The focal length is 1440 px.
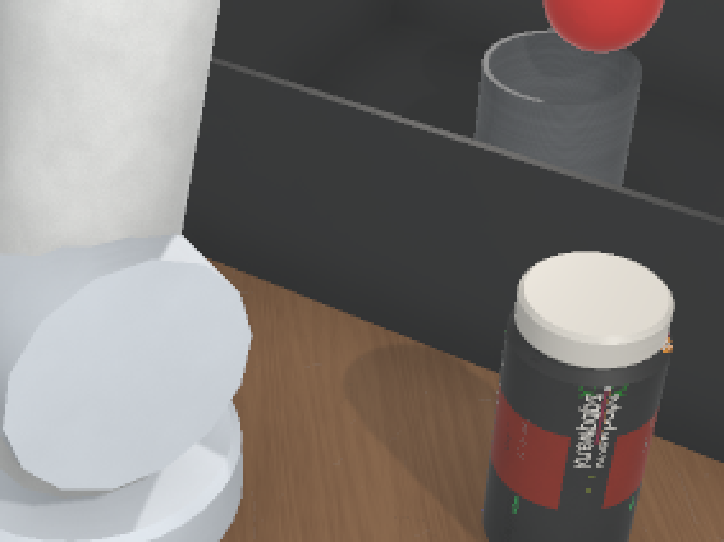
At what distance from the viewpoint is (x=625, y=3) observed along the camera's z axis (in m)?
0.76

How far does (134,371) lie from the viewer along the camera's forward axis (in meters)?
0.53

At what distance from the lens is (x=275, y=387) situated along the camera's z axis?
69.6cm

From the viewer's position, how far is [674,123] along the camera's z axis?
0.90 m

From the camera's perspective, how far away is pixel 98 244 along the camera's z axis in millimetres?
516

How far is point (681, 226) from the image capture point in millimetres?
614

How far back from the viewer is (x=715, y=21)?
89.1cm

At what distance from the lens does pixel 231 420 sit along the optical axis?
2.044ft
